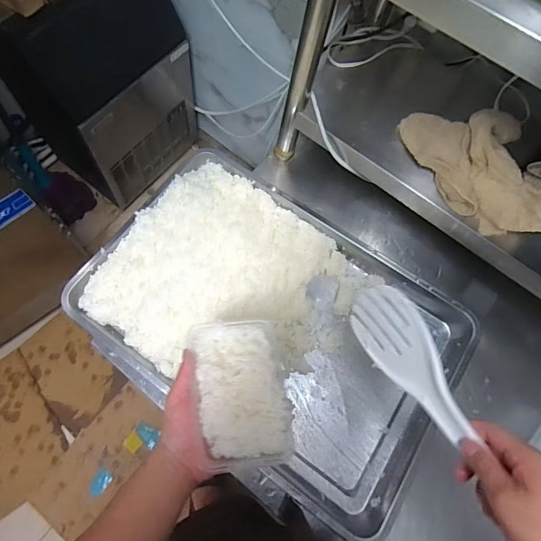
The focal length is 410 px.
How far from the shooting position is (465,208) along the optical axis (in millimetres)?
643

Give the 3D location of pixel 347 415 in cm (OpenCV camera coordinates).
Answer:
(11.9, 22.6, 67.3)

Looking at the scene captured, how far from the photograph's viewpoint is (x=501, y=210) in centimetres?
62.4

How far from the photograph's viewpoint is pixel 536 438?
673 mm

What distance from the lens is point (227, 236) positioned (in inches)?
27.14

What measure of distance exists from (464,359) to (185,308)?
45.2 cm

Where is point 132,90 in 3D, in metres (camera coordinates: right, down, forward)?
(-0.434, -0.567, 1.220)

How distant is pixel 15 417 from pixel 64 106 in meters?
1.005

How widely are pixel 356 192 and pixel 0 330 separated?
4.109 feet

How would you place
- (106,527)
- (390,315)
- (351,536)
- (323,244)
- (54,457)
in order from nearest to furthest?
1. (106,527)
2. (390,315)
3. (351,536)
4. (323,244)
5. (54,457)

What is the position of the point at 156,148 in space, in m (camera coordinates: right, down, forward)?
(-0.442, -0.474, 1.521)

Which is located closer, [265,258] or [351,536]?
[351,536]

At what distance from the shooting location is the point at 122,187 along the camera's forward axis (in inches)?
58.70

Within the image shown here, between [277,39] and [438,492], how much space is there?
1.019 meters

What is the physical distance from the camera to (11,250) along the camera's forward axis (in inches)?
57.44

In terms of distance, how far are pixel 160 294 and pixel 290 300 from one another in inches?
8.30

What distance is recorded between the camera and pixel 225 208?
2.362 feet

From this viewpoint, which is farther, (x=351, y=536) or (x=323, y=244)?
(x=323, y=244)

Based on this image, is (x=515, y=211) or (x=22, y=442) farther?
(x=22, y=442)

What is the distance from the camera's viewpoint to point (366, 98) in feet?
2.846

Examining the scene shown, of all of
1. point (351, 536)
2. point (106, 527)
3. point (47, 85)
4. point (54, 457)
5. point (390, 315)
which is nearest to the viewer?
point (106, 527)

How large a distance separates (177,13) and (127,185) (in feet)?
2.036

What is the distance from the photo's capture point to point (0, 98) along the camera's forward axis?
4.422 ft
